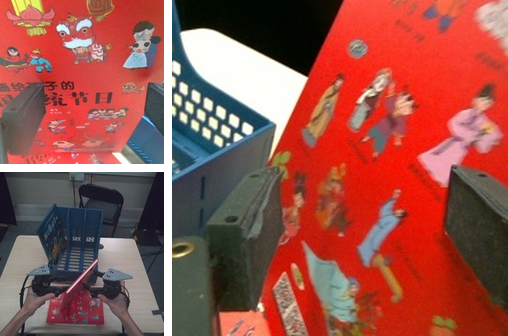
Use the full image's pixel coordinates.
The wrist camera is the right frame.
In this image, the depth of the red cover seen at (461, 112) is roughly 133 mm.
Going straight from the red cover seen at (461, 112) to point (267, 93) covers 404 mm.
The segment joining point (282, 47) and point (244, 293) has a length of 1489 mm.
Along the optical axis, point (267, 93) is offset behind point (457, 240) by 392 mm.
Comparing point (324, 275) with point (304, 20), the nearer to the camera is point (324, 275).
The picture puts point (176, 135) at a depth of 345 mm.
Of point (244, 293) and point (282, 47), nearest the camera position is point (244, 293).
